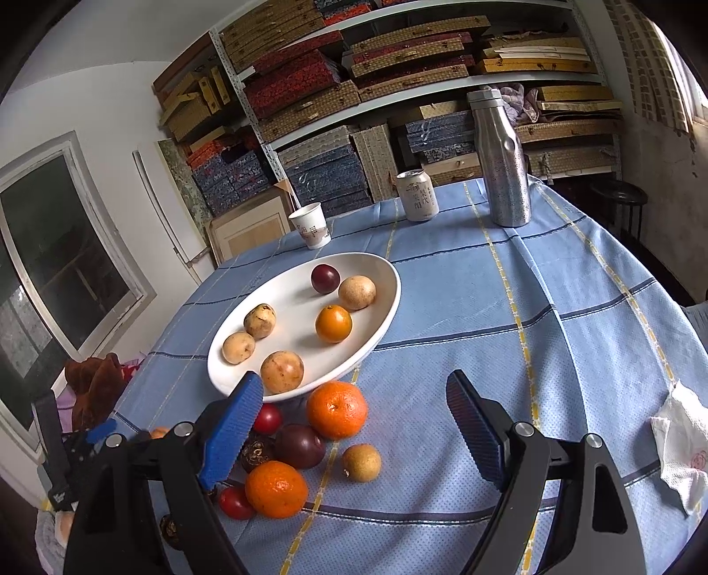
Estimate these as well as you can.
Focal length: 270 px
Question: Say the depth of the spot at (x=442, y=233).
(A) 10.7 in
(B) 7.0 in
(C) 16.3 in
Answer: (C) 16.3 in

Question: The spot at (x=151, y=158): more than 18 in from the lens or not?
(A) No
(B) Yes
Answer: (B) Yes

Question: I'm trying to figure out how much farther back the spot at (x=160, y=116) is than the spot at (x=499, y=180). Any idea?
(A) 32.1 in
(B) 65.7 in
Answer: (A) 32.1 in

